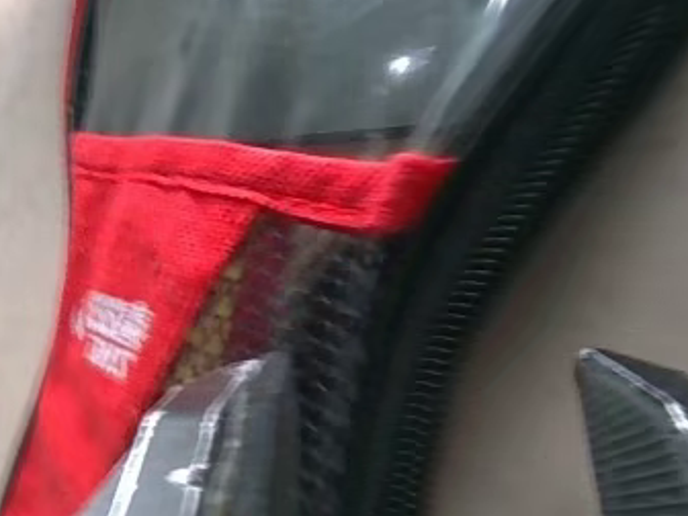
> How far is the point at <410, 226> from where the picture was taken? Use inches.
4.4 inches
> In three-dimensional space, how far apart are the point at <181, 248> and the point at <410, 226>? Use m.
0.049 meters
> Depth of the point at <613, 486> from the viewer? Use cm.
8.6 centimeters
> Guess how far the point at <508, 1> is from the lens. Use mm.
110 millimeters
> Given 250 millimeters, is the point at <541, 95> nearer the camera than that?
yes
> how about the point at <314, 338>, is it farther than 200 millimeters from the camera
no
